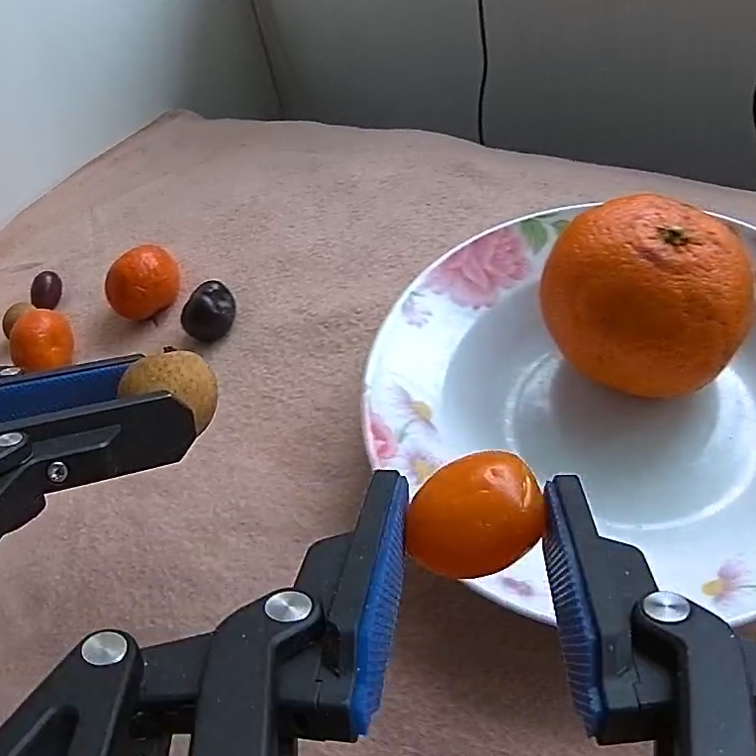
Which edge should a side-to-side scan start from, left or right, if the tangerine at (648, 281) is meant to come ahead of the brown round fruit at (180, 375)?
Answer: Right.
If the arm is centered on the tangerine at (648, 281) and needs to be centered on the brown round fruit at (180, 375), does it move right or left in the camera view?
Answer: Left.
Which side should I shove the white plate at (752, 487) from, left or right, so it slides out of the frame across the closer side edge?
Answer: Left.
